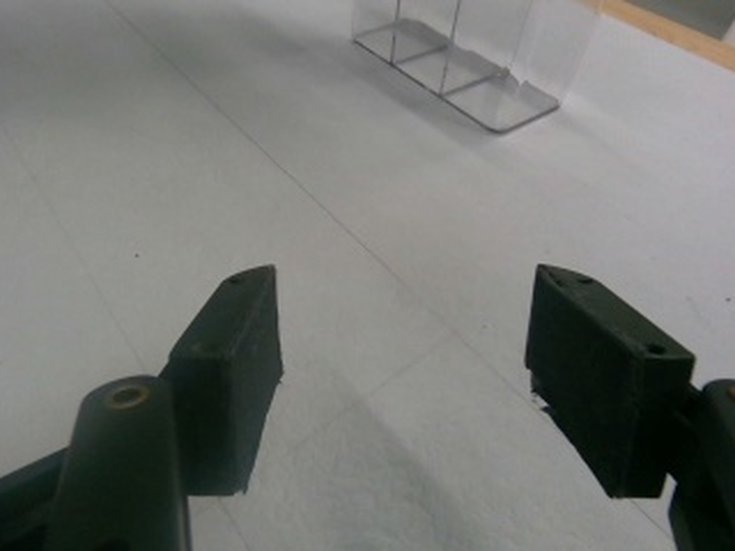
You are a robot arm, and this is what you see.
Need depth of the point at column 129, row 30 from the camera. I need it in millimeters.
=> Looks like 301 millimeters.
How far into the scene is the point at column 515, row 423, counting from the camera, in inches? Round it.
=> Somewhere near 6 inches.
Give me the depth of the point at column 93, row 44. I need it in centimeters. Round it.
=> Looks like 29 centimeters.
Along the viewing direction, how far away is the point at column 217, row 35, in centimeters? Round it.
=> The depth is 31 centimeters.
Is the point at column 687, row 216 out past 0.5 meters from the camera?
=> No
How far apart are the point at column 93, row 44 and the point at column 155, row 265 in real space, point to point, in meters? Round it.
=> Somewhere around 0.18 meters.
